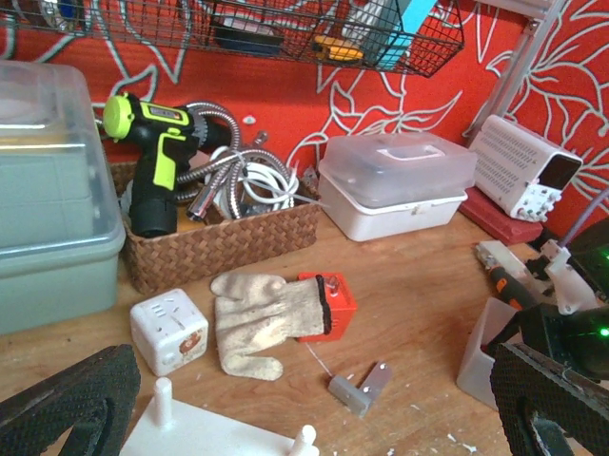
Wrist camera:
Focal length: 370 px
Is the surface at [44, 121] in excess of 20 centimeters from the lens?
Yes.
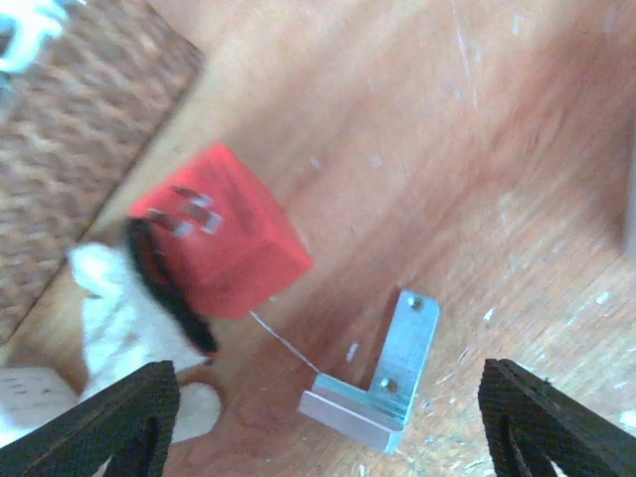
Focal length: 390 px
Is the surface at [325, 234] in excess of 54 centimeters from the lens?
No.
